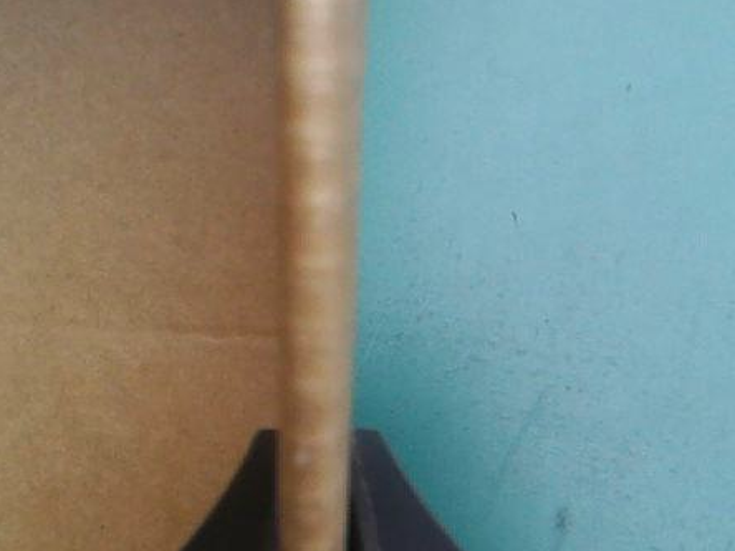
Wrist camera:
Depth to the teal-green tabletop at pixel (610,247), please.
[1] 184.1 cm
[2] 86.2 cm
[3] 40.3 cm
[3]

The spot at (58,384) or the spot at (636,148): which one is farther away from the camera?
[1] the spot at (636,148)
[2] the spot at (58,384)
[1]

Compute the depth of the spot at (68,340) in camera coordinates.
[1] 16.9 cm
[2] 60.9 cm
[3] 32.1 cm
[1]

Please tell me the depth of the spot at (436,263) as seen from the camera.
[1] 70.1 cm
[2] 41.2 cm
[2]

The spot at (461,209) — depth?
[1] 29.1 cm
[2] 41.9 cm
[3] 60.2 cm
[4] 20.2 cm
[2]

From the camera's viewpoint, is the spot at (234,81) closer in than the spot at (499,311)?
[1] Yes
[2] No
[1]

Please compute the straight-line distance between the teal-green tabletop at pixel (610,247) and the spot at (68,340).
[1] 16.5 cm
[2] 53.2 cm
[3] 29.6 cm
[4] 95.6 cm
[3]

